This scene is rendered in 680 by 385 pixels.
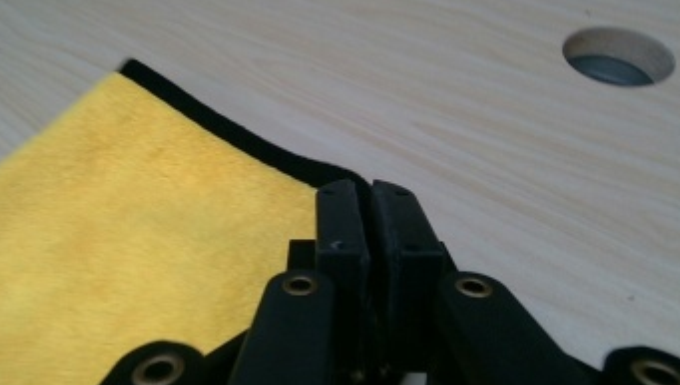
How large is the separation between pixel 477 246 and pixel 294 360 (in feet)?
0.400

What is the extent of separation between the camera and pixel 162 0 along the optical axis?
0.291m

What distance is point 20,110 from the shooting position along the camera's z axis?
0.231m

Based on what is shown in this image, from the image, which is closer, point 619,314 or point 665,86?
point 619,314

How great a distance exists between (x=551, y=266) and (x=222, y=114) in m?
0.162

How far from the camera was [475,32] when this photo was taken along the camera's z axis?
9.55 inches

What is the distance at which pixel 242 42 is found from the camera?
253mm

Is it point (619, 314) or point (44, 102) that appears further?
point (44, 102)

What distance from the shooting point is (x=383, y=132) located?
0.662 feet

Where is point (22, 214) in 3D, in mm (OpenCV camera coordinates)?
(-134, 9, 176)

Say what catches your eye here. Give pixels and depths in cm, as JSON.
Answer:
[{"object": "yellow cloth", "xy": [84, 254], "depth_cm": 17.2}, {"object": "pale wooden table", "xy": [453, 74], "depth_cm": 22.2}]

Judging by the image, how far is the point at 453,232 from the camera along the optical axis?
16.8cm

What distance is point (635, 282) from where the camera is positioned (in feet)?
0.500

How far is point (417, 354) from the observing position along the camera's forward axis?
0.263 ft

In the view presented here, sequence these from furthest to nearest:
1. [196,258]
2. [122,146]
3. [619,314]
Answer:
1. [122,146]
2. [196,258]
3. [619,314]

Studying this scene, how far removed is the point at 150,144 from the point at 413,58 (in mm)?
141

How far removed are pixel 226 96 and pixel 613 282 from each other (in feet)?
0.616

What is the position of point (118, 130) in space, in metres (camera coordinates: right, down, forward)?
(-0.100, -0.028, 0.190)
